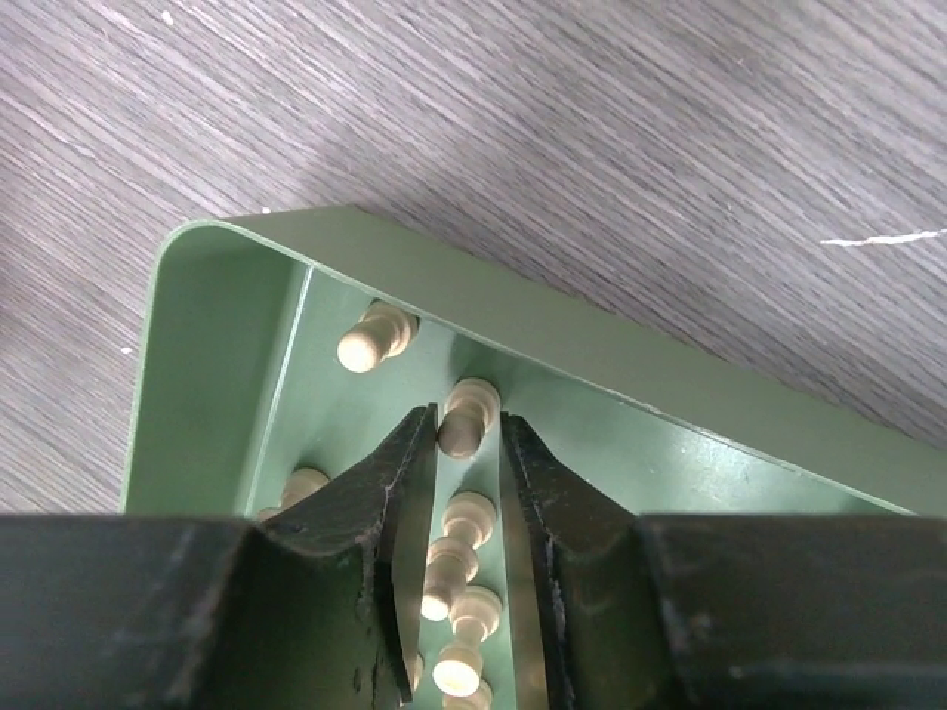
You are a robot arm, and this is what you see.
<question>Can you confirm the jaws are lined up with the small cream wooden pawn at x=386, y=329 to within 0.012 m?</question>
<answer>no</answer>
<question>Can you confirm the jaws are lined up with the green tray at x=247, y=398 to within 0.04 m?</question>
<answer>no</answer>
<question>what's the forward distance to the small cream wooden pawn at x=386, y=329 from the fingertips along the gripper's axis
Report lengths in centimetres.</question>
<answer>About 1.8 cm, forward only.</answer>
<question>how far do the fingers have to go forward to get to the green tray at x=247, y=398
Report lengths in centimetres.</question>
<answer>1.6 cm more.</answer>
